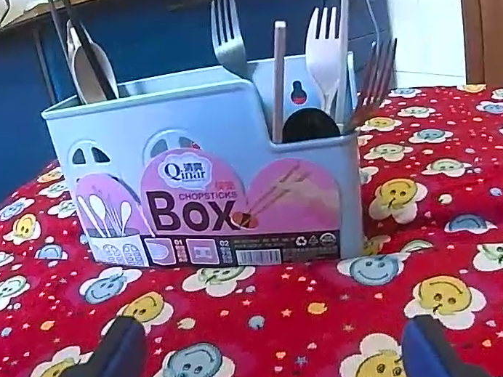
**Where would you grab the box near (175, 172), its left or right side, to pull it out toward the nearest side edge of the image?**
Left.

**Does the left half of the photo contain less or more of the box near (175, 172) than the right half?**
More.

